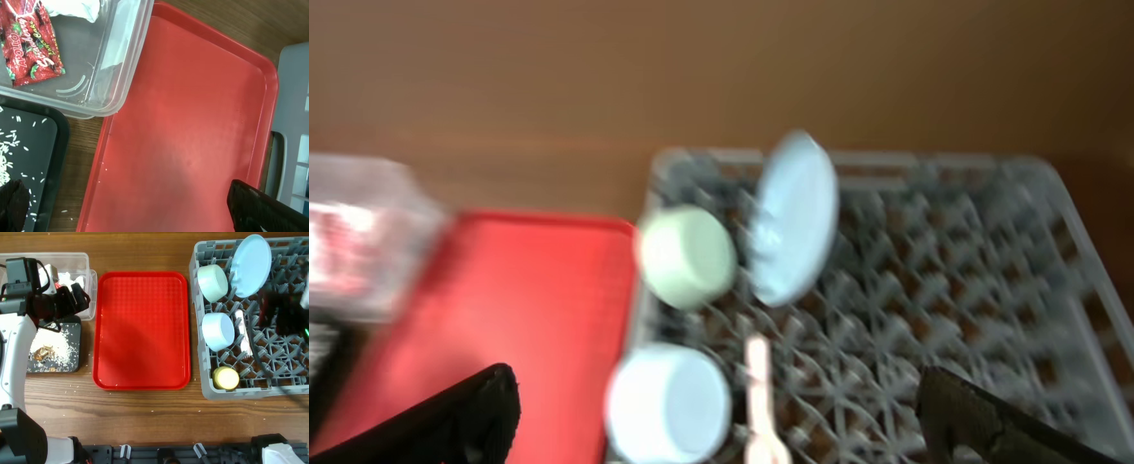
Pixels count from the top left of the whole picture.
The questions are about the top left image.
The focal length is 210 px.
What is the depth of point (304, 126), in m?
0.337
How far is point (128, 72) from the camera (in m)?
0.166
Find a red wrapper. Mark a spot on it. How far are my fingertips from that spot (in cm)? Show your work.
Where the fingertips would meet: at (126, 190), depth ~ 9.5 cm
Red wrapper: at (27, 42), depth ~ 21.4 cm
Ahead = object depth - fingertip depth = 21.4 - 9.5 = 11.9 cm
Right of the fingertips ~ -10.3 cm
Down from the fingertips ~ -11.1 cm
Total distance = sqrt(ahead**2 + right**2 + down**2) = sqrt(11.9**2 + (-10.3)**2 + (-11.1)**2) = 19.3 cm
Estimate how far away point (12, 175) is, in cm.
22.6
